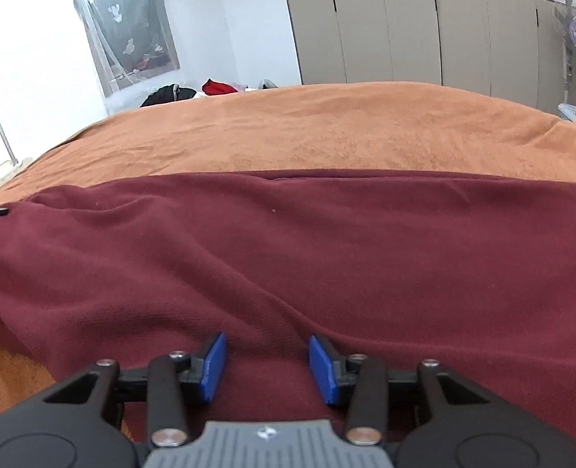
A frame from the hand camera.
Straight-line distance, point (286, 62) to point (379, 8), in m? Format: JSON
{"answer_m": 1.03}

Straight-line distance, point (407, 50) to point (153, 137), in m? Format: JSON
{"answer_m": 2.56}

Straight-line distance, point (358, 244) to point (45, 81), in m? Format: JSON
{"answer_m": 2.15}

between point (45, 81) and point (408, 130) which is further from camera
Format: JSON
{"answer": "point (45, 81)"}

